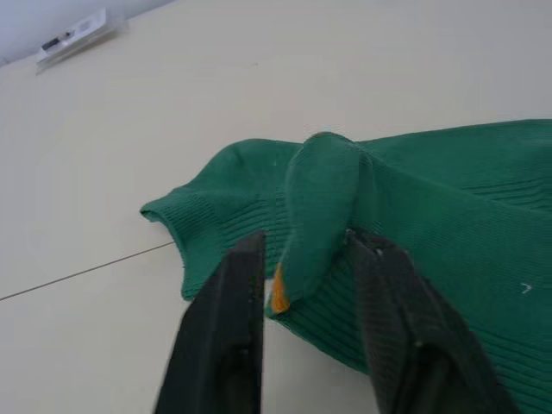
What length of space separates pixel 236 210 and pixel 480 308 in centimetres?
10.4

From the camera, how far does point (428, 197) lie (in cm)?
12.5

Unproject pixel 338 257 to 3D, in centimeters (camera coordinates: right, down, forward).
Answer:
(1.8, 1.5, 10.0)

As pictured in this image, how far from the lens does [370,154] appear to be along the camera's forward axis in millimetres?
136

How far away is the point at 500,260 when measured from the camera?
0.359 feet

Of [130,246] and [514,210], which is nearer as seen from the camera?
[514,210]

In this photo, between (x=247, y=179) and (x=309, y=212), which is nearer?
(x=309, y=212)

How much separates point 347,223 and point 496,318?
5.4 cm

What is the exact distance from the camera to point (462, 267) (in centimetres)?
11.1

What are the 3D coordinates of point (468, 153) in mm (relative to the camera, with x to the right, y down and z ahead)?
(85, -23, 149)

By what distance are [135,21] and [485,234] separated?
45.8 centimetres

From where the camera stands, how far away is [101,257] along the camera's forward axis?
19.5 centimetres

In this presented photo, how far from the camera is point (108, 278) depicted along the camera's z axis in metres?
0.186

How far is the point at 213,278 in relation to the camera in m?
0.074

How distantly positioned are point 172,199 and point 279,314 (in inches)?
3.36

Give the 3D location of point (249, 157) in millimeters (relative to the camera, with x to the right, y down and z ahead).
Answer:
(-14, -26, 178)

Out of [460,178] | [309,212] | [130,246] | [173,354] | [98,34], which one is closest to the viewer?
[173,354]

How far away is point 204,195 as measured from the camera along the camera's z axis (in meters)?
0.160

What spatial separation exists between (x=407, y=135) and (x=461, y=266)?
3.06 inches

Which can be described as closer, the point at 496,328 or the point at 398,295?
the point at 398,295

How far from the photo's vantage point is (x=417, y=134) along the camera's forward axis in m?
0.165

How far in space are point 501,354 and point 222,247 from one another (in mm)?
109

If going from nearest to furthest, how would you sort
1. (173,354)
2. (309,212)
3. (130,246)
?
(173,354) < (309,212) < (130,246)
